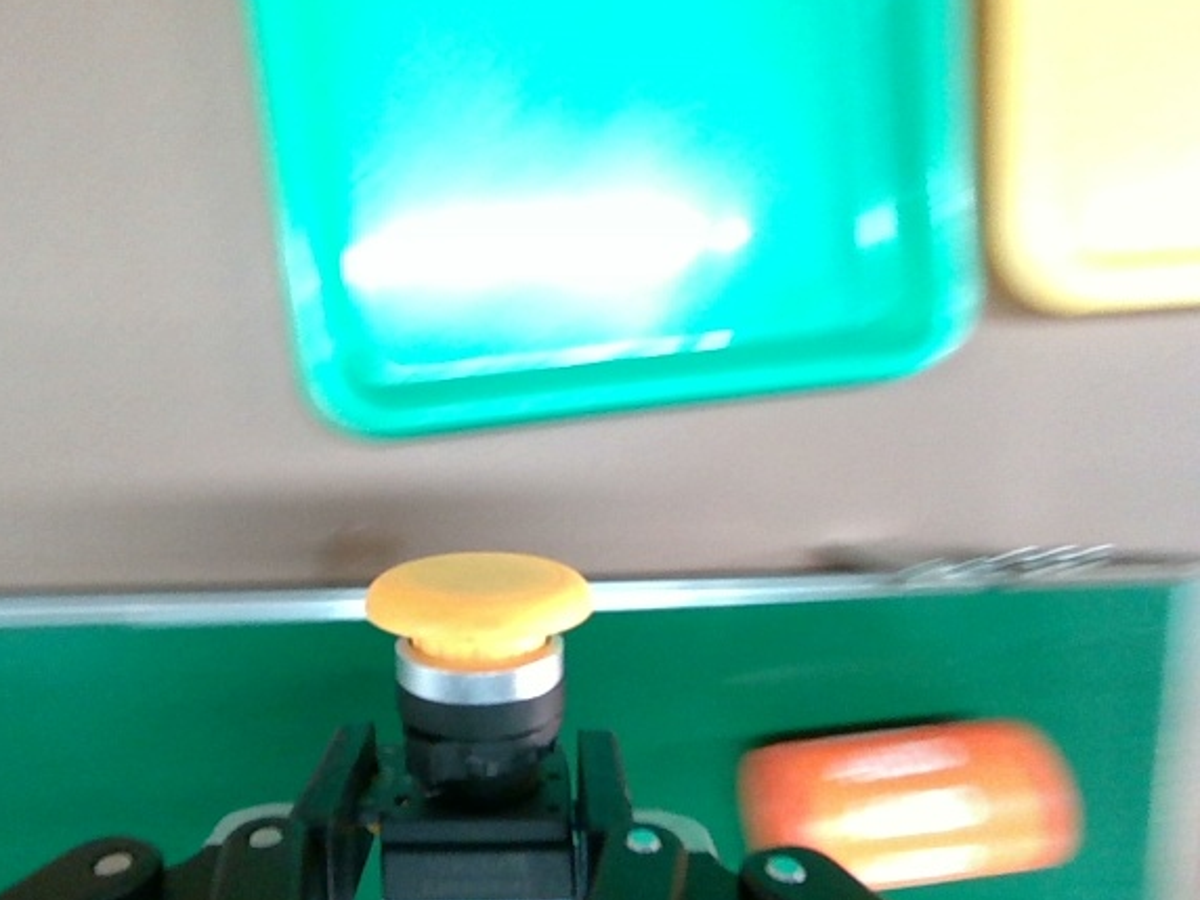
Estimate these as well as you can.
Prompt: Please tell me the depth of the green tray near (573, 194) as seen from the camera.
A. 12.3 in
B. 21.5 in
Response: A. 12.3 in

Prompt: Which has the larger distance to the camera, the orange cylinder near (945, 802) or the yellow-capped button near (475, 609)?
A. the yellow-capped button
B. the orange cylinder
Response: B. the orange cylinder

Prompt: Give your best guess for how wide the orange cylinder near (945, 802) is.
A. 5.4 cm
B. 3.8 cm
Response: A. 5.4 cm

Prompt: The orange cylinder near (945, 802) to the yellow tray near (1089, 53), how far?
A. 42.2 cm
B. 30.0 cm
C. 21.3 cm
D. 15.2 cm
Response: B. 30.0 cm

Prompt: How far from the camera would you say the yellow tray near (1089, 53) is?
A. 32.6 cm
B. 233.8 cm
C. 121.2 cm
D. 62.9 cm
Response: A. 32.6 cm

